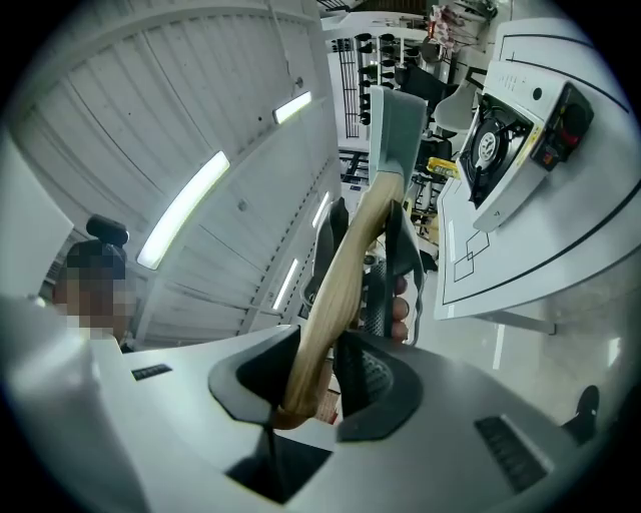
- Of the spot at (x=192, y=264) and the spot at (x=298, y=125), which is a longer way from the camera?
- Probably the spot at (x=298, y=125).
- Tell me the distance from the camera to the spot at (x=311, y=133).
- Around 311cm.
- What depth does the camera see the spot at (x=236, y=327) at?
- Estimated at 250cm.
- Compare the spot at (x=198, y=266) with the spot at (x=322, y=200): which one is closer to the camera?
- The spot at (x=198, y=266).
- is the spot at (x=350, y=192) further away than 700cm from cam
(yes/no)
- No
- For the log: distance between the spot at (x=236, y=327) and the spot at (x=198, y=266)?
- Somewhere around 154cm.
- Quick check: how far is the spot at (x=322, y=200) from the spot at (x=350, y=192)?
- It comes to 121cm.
